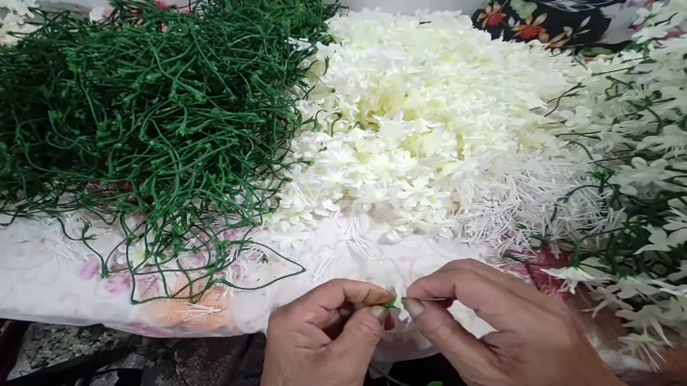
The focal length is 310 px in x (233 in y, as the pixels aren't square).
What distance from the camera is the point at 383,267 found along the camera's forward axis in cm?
25.0

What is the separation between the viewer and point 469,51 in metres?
0.320

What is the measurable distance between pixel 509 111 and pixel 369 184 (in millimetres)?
201

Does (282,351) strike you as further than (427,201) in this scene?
No

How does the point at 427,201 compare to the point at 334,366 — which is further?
the point at 427,201

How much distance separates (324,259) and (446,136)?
0.179 meters

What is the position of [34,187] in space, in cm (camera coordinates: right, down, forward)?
(-29.6, -0.7, 25.8)

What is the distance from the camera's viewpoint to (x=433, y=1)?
54.1 centimetres

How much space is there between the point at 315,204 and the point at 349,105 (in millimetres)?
128

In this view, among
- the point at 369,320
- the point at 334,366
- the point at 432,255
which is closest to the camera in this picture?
the point at 334,366

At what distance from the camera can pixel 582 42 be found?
0.461 meters

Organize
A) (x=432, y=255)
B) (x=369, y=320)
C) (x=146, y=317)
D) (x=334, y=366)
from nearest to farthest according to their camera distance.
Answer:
(x=334, y=366)
(x=369, y=320)
(x=146, y=317)
(x=432, y=255)

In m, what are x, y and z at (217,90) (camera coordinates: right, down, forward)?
(-0.104, -0.110, 0.242)

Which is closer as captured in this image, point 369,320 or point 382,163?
point 369,320

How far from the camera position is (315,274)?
0.240 metres

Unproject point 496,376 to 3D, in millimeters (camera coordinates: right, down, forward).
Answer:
(69, 112, 146)

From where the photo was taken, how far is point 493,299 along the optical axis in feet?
0.494

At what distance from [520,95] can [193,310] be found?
41.7 cm

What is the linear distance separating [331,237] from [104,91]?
254mm

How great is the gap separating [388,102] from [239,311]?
0.275 m

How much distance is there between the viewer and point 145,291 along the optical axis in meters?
0.220

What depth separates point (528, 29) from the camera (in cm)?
45.0

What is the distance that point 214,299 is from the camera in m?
0.220
